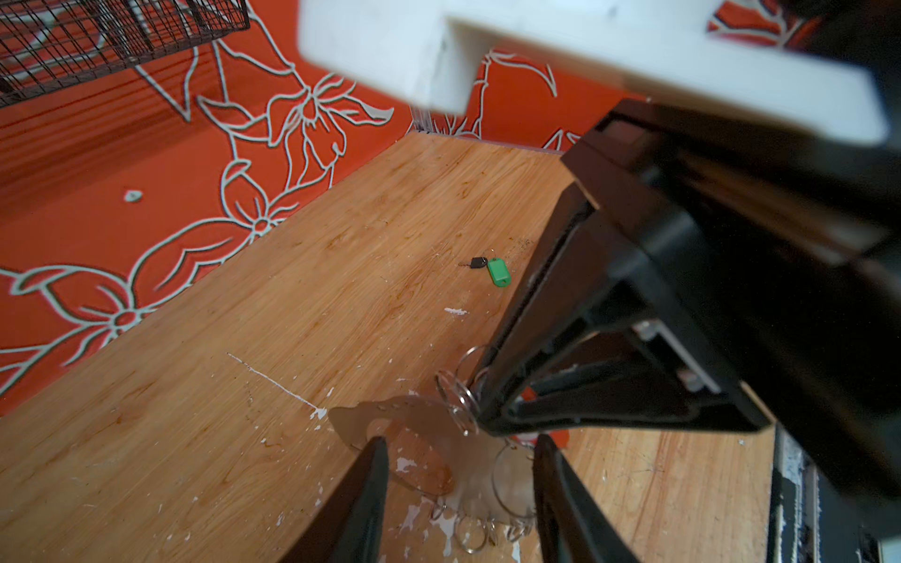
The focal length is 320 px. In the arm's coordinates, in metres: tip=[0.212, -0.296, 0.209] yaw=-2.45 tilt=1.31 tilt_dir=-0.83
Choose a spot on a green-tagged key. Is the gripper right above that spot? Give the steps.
Green-tagged key: at (499, 272)
Where the gripper would land: (502, 561)
Offset right in the picture ≈ 0.026 m
Offset up in the picture ≈ 0.265 m
Picture right, in the arm's axes = (cos(yaw), sin(yaw)) = (cos(-2.45), sin(-2.45)) = (-0.770, -0.638)
Picture up, in the arm's axes = (-sin(yaw), cos(yaw)) = (0.638, -0.770)
Move = offset right × picture right + offset up × picture up = 0.026 × (-0.770, -0.638) + 0.265 × (0.638, -0.770) = (0.149, -0.221) m
New position = tip + move = (0.212, -0.296) + (0.149, -0.221) = (0.361, -0.517) m
Distance to move = √(0.149² + (-0.221)²) = 0.267 m
Lined up (within 0.02 m)? 0.267 ≥ 0.02, so no
